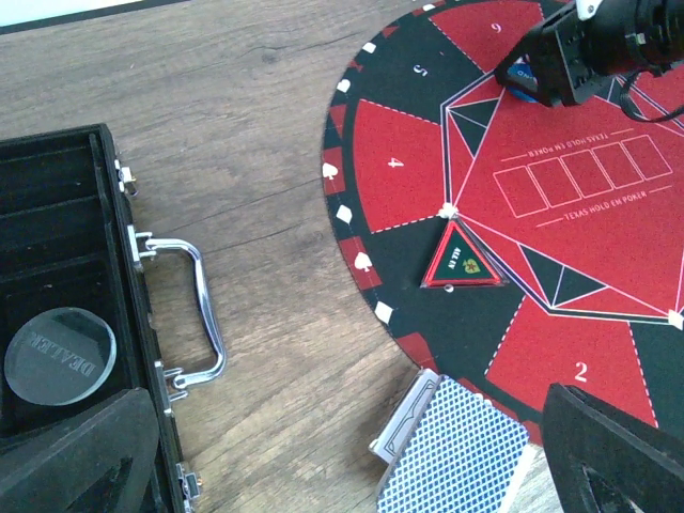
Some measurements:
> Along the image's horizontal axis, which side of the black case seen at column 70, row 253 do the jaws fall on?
Right.
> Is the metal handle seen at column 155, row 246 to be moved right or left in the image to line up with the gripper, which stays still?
Right.
